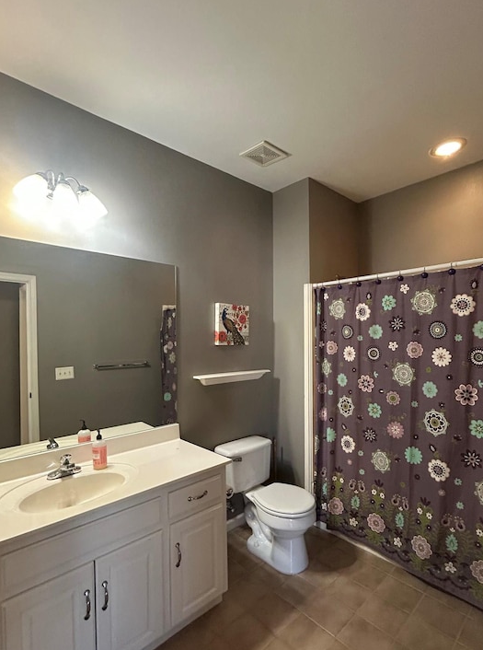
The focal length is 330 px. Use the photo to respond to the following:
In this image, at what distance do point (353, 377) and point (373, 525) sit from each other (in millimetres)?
936

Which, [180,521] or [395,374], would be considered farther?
[395,374]

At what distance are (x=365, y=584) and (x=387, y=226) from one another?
2.48 m

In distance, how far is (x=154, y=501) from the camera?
4.45ft

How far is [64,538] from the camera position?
1.12 m

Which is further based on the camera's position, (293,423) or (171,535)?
(293,423)

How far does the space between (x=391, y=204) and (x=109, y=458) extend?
2.68m

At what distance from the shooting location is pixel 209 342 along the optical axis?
2.26 meters

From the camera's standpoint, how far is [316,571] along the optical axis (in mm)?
1871

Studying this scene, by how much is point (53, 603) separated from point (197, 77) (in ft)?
7.11

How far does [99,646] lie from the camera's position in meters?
1.17

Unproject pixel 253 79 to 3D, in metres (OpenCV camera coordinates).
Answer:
(0.06, -1.10, 1.59)

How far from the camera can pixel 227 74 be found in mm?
1558

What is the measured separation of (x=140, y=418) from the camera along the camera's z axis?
6.21 feet

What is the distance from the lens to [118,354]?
6.01ft

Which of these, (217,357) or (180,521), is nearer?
(180,521)

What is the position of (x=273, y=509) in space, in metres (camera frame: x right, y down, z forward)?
(0.19, 1.07, 1.84)

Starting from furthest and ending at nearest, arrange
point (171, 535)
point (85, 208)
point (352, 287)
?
point (352, 287), point (85, 208), point (171, 535)

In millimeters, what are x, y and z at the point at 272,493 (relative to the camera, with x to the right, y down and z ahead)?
(198, 1070, 2025)

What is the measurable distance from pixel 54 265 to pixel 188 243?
0.81m

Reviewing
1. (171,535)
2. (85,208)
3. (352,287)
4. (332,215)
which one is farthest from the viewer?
(332,215)

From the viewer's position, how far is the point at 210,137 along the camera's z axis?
2005 mm

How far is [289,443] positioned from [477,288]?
5.29ft
